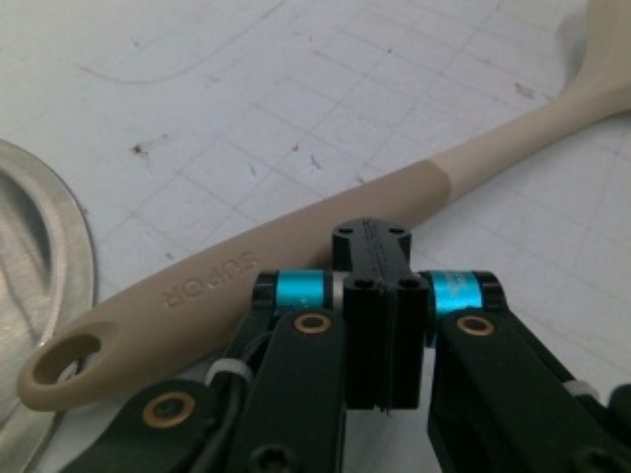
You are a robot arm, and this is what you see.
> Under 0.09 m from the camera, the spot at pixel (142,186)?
No.
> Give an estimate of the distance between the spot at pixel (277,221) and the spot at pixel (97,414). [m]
About 0.062 m.
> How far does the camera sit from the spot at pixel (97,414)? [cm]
About 10.1 cm.
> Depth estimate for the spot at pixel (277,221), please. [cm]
About 10.7 cm.
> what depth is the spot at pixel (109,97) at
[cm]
About 15.8 cm.
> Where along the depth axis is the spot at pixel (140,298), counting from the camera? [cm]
About 10.1 cm.
